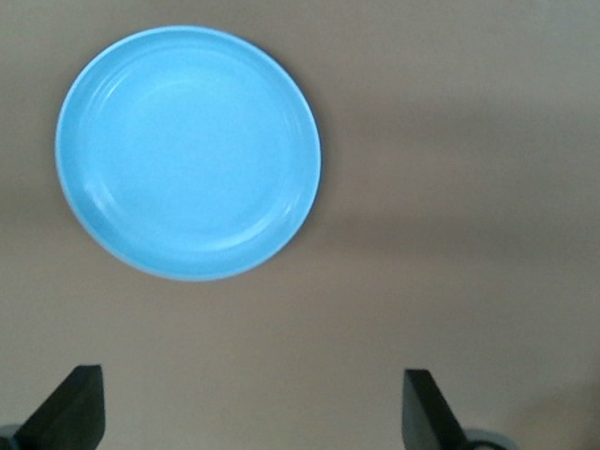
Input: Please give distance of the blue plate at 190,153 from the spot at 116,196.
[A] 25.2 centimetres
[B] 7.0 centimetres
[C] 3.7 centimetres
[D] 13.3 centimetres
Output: B
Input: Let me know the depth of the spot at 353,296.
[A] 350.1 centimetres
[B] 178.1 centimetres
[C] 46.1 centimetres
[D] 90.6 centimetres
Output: C
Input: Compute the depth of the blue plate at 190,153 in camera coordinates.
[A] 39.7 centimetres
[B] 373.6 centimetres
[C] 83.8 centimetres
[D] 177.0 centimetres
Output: A
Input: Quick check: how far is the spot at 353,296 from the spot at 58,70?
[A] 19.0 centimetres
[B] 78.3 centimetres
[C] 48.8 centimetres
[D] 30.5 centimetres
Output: D
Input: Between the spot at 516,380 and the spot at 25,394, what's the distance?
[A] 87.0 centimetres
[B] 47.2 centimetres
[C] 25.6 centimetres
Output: B
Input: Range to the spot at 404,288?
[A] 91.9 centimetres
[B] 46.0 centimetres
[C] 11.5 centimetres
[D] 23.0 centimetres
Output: B
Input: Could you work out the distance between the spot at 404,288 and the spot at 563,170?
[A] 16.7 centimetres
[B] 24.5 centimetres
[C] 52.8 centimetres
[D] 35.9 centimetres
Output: A
